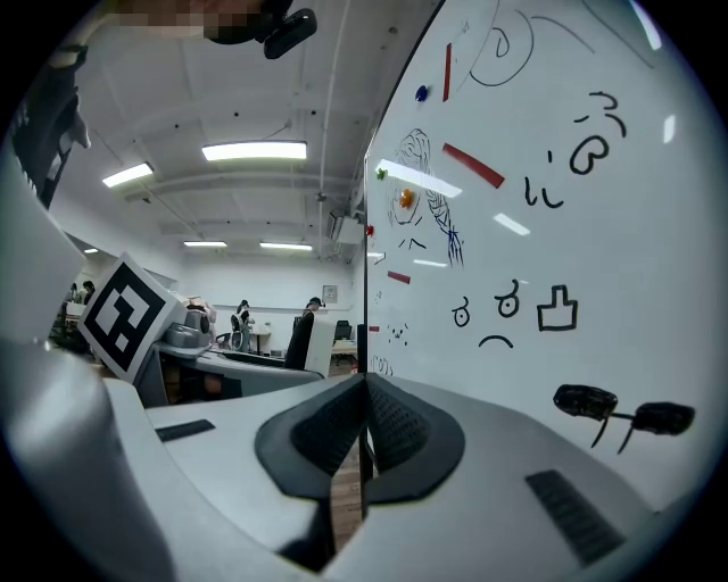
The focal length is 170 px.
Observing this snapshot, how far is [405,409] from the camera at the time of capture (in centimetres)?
7.1

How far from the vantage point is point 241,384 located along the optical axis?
8.8 cm

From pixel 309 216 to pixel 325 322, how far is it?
377.7 centimetres

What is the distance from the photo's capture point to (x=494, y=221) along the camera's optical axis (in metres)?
0.110

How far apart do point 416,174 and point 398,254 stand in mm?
125

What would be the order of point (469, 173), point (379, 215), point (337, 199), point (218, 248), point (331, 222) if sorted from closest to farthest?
point (469, 173) < point (379, 215) < point (337, 199) < point (331, 222) < point (218, 248)

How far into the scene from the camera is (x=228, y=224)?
3.373 m

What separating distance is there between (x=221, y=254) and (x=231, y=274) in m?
0.722

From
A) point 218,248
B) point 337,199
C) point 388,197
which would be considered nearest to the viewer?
point 388,197

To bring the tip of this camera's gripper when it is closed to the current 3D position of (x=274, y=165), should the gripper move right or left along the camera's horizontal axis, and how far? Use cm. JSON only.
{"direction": "left", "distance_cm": 139.3}

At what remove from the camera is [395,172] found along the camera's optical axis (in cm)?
29.1

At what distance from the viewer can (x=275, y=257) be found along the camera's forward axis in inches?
173.22

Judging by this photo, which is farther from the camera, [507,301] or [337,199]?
[337,199]

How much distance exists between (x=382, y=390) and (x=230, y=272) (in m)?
5.541

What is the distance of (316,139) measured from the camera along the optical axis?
1799mm

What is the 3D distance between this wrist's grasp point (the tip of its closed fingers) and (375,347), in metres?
0.254

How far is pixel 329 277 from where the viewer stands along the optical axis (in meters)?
4.725

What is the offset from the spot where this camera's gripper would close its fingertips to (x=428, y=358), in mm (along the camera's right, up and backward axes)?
(77, -25, -76)

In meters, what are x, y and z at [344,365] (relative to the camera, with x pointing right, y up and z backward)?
(-0.530, -1.740, -3.794)

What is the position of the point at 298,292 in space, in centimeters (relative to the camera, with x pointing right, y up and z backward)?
(-186.0, -4.6, -448.5)

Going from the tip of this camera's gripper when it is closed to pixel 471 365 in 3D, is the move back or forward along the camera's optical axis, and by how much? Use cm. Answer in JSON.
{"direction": "forward", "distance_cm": 1.9}

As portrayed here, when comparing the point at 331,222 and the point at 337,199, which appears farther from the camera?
the point at 331,222

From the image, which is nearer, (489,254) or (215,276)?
(489,254)

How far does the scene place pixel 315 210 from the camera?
319.2cm

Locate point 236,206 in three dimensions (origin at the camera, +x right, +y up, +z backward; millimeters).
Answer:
(-2703, 1755, -2826)

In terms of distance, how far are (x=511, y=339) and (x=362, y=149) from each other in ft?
8.522

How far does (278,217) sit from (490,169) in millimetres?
4084
